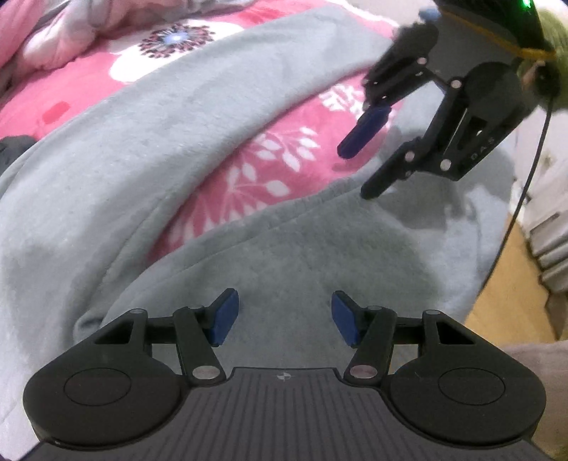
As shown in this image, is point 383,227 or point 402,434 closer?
point 402,434

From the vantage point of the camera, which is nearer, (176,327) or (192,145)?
(176,327)

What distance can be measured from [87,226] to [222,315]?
6.24 inches

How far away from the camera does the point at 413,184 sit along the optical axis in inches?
9.01

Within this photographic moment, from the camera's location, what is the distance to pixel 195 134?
232 mm

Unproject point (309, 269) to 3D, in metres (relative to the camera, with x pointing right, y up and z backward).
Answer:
(0.016, -0.024, -0.176)

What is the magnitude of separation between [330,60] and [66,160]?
1.190 feet

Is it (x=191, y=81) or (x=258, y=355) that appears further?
(x=191, y=81)

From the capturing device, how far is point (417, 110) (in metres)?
0.289

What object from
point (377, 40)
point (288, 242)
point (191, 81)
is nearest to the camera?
point (288, 242)

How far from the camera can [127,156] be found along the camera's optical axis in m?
0.213

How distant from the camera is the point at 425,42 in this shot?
147 millimetres

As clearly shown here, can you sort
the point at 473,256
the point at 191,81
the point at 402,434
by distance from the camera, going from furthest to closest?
the point at 191,81
the point at 473,256
the point at 402,434

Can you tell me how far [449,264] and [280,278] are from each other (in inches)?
6.00

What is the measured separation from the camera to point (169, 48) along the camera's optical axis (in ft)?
1.035

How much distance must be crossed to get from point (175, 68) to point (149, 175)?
0.179 meters

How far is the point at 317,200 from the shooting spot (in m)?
0.199

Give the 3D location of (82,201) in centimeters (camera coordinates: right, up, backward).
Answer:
(-18.0, 2.7, -18.6)

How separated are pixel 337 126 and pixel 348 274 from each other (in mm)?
166

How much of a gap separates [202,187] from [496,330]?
1.027m

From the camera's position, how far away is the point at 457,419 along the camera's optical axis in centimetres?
3.9

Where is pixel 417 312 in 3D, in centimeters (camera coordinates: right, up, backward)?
(9.9, -6.0, -17.7)

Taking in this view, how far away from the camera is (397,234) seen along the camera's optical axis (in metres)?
0.205
